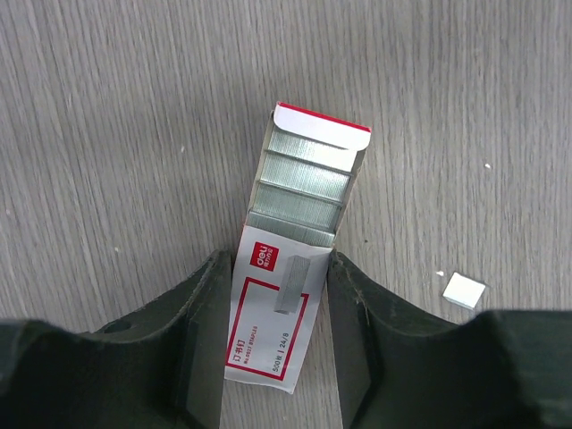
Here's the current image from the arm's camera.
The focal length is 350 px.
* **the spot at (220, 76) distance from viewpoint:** 13.9 cm.
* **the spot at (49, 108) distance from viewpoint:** 14.2 cm.
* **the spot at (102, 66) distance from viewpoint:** 13.9 cm.
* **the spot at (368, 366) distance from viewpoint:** 7.7 cm.
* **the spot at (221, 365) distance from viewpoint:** 11.7 cm.
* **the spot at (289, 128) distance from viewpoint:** 12.8 cm.
